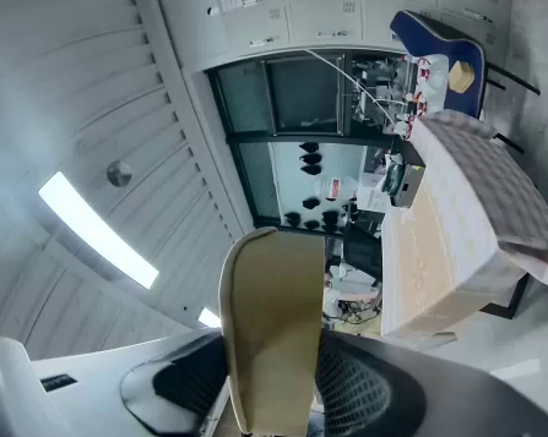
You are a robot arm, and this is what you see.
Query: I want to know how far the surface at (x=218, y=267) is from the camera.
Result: 413.0cm
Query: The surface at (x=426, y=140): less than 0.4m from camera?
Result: no
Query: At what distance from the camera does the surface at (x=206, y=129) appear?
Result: 279.6cm
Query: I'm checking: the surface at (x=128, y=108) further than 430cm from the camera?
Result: no
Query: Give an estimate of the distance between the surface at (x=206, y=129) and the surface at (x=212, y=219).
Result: 179.9cm
